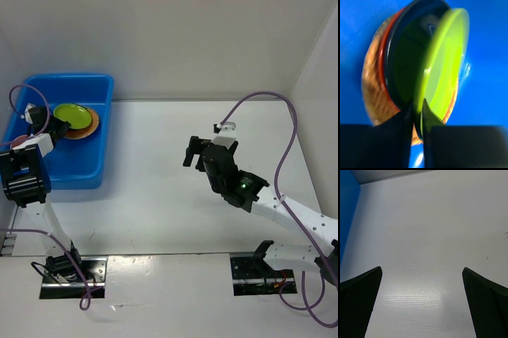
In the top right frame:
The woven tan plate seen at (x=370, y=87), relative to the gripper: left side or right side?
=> left
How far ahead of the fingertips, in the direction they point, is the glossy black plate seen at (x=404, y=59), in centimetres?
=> about 3.6 centimetres
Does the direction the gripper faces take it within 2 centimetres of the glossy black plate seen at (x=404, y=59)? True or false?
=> false
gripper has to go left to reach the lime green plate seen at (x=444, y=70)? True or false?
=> false
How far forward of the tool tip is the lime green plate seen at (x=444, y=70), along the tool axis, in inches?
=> about 2.4 inches
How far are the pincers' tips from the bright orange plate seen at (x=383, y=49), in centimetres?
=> about 6.3 centimetres
